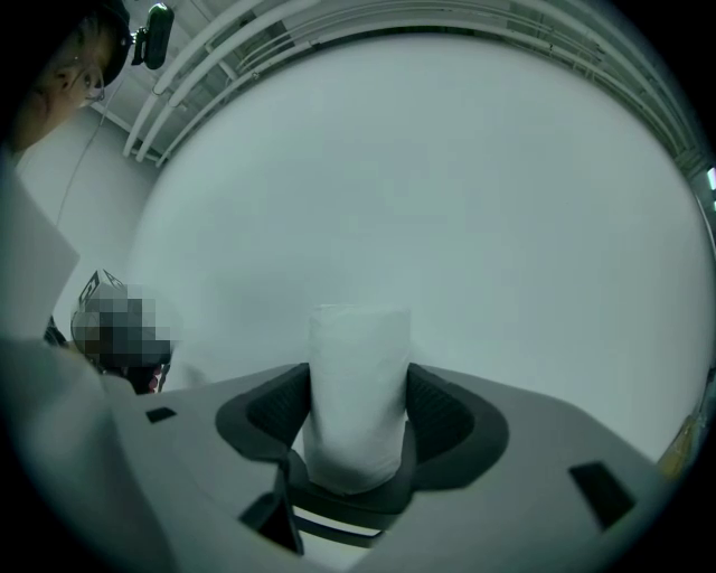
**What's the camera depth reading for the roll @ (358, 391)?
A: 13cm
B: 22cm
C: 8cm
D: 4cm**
C

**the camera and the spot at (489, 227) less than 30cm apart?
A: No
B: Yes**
B

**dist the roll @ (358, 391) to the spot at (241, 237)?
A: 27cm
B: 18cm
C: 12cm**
A

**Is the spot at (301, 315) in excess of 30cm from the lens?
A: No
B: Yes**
A

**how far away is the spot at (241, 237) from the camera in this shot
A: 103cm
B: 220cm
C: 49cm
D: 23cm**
D

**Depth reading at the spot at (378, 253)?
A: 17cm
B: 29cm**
A

